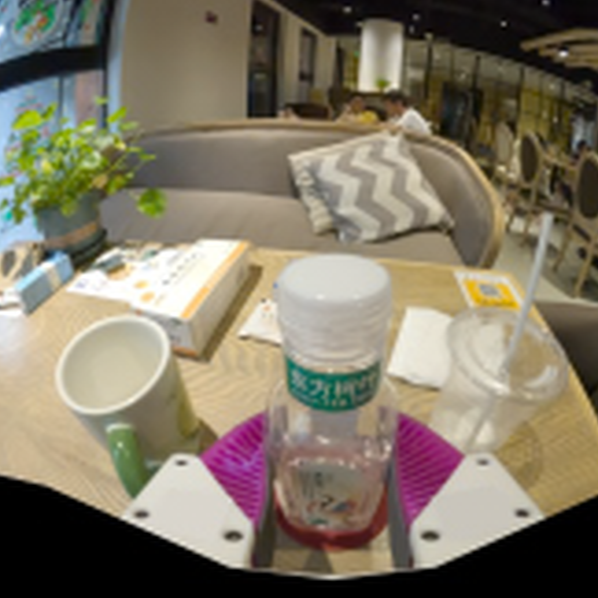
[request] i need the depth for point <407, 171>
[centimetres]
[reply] Approximately 102.6 centimetres
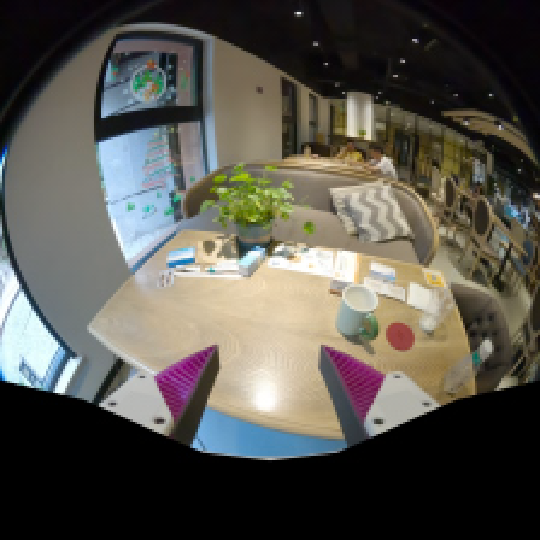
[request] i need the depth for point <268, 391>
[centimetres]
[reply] Approximately 36.9 centimetres
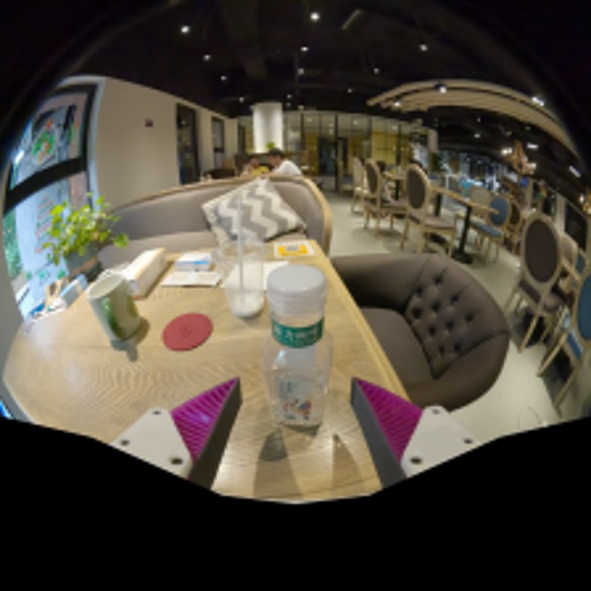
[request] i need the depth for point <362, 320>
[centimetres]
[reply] Approximately 36.0 centimetres
